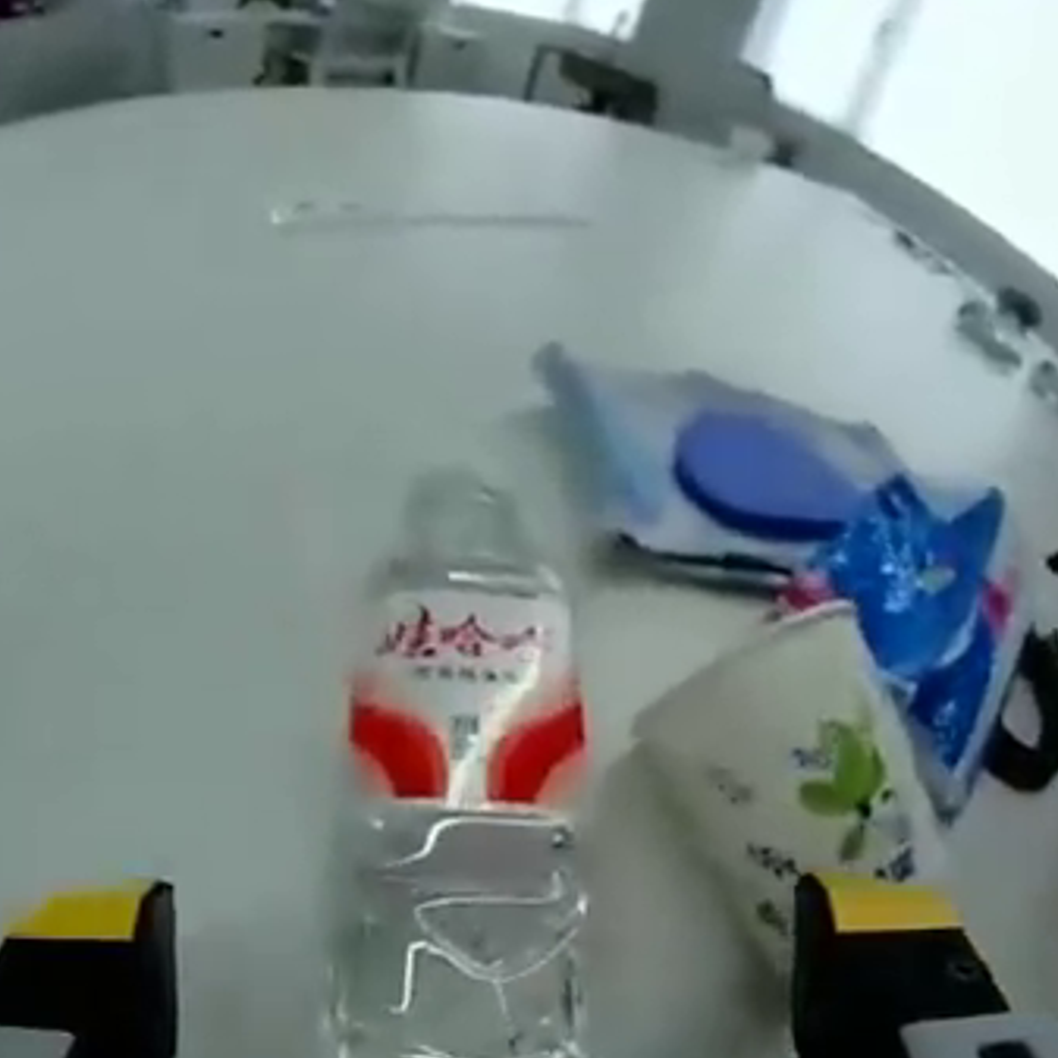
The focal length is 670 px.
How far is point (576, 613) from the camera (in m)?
0.216
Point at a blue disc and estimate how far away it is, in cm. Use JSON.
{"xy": [751, 472], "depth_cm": 26.8}
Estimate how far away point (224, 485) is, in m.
0.220
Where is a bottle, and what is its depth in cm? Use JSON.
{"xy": [456, 880], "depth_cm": 10.5}
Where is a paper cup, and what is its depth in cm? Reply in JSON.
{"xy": [780, 755], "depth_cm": 13.3}
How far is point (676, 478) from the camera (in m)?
0.258
